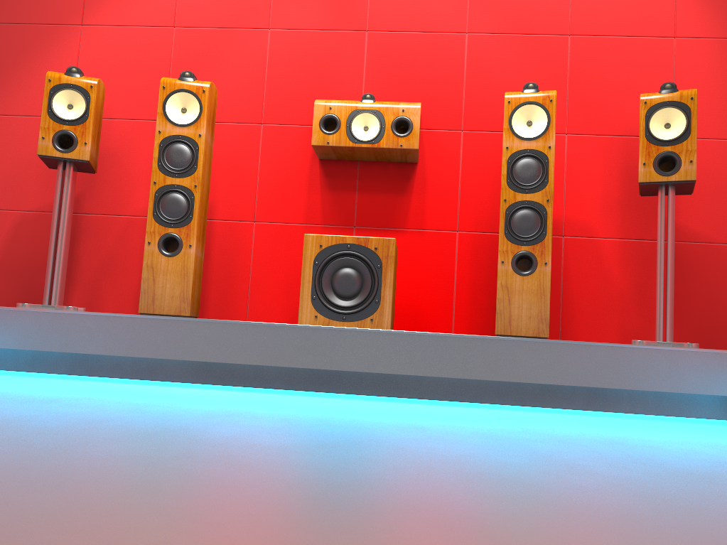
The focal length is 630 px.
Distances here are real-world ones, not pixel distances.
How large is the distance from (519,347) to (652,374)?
1.49 ft

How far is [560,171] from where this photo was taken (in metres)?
3.03

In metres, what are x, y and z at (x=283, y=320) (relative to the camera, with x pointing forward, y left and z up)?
(3.06, 0.39, -0.23)

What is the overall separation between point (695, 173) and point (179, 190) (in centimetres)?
203

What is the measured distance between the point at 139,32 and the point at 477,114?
179 centimetres

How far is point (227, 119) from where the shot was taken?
3187 mm

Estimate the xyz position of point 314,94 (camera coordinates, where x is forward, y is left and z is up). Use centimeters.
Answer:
(317, 25, 90)

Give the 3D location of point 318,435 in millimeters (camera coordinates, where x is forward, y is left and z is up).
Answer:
(1420, 102, -368)

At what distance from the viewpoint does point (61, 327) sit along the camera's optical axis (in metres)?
2.33

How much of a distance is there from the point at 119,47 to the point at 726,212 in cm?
311

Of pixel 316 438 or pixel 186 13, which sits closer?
pixel 316 438

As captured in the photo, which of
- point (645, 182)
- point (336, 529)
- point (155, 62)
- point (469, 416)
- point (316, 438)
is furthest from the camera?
point (155, 62)

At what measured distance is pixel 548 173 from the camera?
98.1 inches

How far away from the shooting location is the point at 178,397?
1.98m

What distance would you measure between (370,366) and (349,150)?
116 cm

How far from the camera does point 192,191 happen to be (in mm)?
2603

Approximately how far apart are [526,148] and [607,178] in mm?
708

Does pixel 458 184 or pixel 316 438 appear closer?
pixel 316 438

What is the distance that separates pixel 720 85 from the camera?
3.01 meters

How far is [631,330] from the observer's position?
2930 millimetres

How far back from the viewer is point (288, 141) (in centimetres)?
315

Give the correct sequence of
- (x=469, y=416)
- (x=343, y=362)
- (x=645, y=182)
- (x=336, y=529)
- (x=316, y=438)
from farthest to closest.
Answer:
(x=645, y=182), (x=343, y=362), (x=469, y=416), (x=316, y=438), (x=336, y=529)

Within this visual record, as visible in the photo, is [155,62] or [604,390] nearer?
[604,390]
